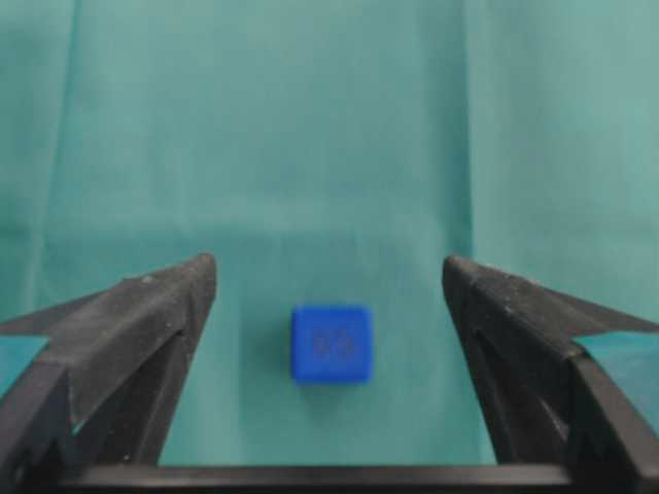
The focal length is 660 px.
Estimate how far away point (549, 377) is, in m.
0.106
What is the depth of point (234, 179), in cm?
37.9
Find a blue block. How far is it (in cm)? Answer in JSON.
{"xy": [330, 345], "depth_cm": 32.0}
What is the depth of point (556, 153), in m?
0.385
